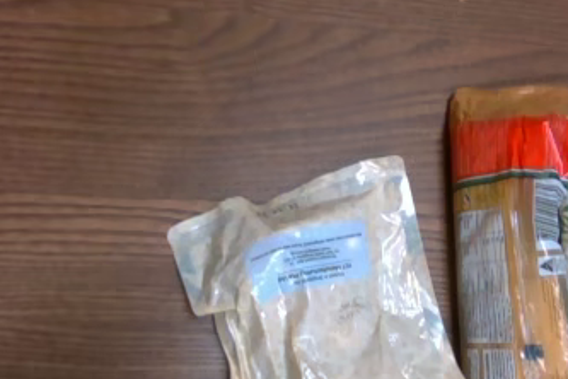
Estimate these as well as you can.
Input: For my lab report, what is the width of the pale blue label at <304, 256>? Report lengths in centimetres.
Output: 3.2 centimetres
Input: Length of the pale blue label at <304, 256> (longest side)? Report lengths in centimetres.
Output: 7.2 centimetres
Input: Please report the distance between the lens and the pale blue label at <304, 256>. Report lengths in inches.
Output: 12.1 inches
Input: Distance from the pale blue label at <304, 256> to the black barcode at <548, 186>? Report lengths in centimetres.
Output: 14.4 centimetres
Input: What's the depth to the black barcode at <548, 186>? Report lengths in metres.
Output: 0.313 metres
